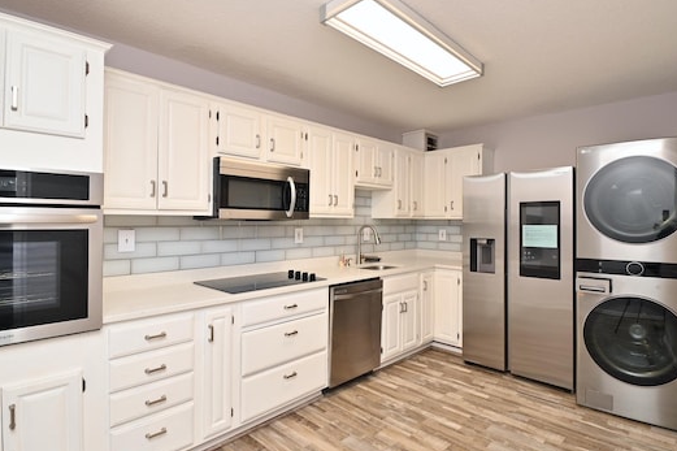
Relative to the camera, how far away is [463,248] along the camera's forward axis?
3721 millimetres

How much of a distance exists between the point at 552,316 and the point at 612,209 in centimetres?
98

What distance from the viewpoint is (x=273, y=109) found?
3.34 metres

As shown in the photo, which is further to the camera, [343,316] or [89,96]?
[343,316]

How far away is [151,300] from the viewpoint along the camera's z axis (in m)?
2.19

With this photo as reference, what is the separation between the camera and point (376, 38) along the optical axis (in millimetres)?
2108

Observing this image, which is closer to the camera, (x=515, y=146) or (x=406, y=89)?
(x=406, y=89)

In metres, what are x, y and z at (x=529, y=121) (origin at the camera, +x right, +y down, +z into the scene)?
(2.03, -1.11, 4.03)

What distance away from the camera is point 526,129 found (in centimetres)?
405

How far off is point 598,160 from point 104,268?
3442mm

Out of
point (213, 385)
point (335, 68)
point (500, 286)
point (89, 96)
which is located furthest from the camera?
point (500, 286)

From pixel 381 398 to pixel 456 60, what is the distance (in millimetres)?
2515

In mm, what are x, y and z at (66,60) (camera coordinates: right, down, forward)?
(-1246, -759, 1730)

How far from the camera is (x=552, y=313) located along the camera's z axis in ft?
10.4

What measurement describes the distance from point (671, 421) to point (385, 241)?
2.78 meters

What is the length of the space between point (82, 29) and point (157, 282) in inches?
64.2

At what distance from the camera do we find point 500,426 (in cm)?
265

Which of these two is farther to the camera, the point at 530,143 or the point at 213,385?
the point at 530,143

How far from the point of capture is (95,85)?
1.81m

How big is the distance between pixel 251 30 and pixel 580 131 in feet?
10.7

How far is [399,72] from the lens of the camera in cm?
285

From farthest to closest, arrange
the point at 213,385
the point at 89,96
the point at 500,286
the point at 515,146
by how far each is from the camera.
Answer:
1. the point at 515,146
2. the point at 500,286
3. the point at 213,385
4. the point at 89,96

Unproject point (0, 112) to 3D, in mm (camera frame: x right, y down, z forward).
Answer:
(-1396, -469, 1570)
